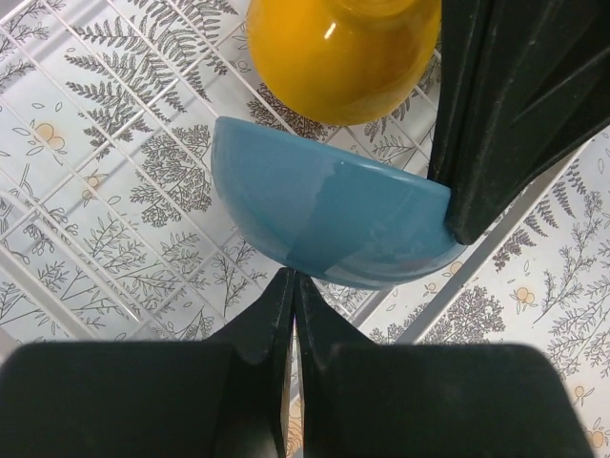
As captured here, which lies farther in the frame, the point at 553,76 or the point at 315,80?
the point at 315,80

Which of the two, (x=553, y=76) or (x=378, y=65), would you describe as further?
(x=378, y=65)

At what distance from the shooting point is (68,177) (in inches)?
9.45

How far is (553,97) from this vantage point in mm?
104

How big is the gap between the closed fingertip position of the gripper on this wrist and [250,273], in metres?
0.113

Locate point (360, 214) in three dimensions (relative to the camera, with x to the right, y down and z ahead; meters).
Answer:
(0.018, -0.005, 0.108)

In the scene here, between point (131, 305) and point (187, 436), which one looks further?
point (131, 305)

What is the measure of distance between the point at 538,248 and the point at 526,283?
0.030 meters

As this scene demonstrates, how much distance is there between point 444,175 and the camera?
11.2 cm

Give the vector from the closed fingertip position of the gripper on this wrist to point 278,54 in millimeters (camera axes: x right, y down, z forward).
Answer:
(-8, -109, 41)

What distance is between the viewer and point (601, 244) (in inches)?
11.97

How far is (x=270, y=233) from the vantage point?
0.398 feet

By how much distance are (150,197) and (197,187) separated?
0.104ft

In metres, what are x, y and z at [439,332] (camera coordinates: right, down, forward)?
(0.106, 0.075, 0.278)

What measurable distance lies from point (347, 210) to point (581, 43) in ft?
0.258

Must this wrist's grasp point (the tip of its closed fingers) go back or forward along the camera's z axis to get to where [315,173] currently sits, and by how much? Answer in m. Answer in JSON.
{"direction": "back", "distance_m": 0.042}

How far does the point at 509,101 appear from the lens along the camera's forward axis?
98 mm

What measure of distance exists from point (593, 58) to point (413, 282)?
0.638 ft

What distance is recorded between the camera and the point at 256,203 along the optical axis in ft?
0.389

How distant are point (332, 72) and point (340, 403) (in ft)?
0.584

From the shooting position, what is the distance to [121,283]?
0.243 meters

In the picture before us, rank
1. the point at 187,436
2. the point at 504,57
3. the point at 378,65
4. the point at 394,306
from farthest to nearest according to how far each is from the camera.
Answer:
the point at 394,306 > the point at 378,65 > the point at 504,57 > the point at 187,436

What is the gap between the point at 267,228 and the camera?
0.121 metres

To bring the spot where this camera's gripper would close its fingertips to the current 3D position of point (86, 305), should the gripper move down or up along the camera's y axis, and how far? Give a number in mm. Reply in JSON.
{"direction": "down", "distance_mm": 29}

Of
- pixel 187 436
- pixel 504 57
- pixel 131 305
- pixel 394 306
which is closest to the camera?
pixel 187 436

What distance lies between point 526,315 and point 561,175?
117mm

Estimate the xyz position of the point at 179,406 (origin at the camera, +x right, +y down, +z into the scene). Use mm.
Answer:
(-10, 14, 30)
